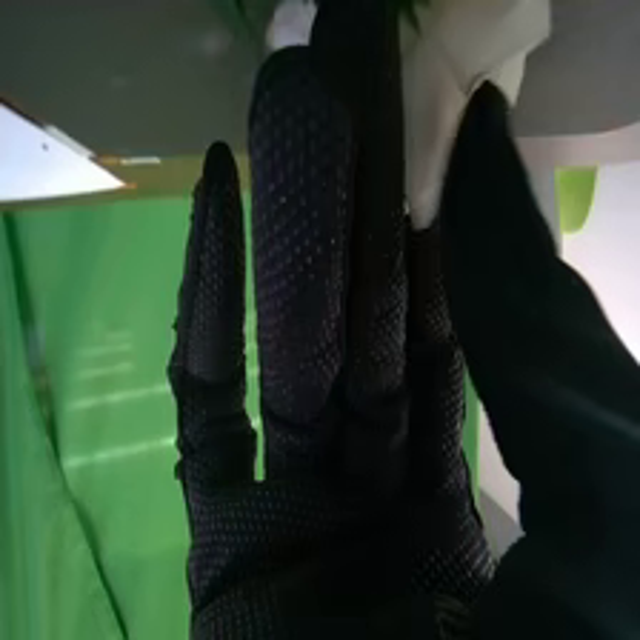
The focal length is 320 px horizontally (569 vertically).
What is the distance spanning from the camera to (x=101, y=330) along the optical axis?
3.612 feet

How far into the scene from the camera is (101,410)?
111.8 centimetres

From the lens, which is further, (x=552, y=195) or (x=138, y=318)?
(x=552, y=195)

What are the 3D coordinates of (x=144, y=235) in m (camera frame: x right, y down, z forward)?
(-0.618, -0.160, 1.109)

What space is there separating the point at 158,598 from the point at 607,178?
3.120 meters

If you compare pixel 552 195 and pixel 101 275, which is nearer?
pixel 101 275

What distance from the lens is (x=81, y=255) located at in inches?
42.38

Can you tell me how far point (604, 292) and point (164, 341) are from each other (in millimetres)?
3061

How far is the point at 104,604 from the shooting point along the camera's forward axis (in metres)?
1.162

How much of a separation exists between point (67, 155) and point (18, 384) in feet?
3.978

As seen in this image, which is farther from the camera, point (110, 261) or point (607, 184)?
point (607, 184)

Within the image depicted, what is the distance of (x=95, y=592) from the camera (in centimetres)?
115.2

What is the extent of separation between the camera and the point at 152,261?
1.119m

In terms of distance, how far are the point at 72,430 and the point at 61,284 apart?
0.282m

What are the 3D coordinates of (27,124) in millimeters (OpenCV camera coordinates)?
(-142, -52, 153)

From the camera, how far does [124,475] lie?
1.153 meters

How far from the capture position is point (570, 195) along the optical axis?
237.0cm

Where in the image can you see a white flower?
(475, 47)
